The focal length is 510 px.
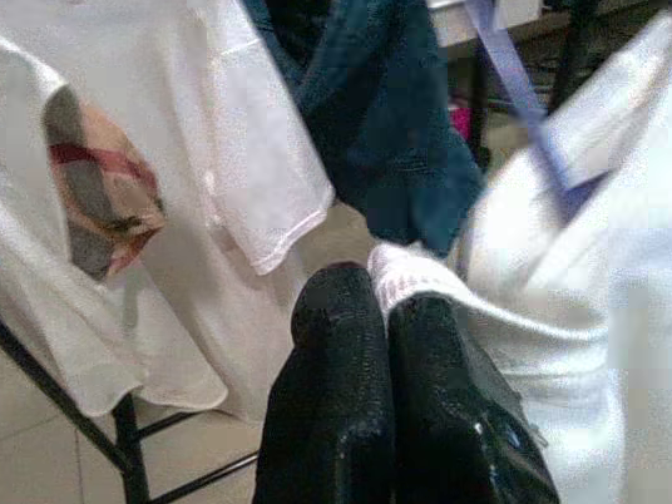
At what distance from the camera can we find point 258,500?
6.1cm

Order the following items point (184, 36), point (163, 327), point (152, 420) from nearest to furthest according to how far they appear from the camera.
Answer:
point (184, 36) → point (163, 327) → point (152, 420)

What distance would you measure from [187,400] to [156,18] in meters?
0.472

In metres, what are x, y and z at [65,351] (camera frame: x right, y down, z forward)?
(-0.307, 0.113, 0.572)

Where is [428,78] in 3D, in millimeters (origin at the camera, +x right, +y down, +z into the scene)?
(95, -179, 523)

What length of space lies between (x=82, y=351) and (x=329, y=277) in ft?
1.894

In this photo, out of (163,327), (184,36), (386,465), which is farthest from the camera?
(163,327)

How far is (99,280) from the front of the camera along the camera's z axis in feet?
1.465

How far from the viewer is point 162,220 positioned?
1.364ft

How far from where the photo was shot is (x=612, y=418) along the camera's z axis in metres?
0.103

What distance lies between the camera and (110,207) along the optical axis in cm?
39.0

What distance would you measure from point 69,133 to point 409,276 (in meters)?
0.356

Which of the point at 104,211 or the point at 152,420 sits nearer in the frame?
the point at 104,211

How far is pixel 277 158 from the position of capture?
0.435 metres

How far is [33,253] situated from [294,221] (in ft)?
0.811

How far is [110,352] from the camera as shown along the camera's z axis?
22.75 inches

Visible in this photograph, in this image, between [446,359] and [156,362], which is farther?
[156,362]

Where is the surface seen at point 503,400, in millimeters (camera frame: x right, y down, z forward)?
(21, 19, 65)

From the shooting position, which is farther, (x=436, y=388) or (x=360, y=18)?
(x=360, y=18)

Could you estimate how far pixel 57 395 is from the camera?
0.620m

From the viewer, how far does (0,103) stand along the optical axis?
36.7 centimetres

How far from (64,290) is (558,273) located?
0.504 m

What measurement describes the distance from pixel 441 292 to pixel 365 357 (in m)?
0.021
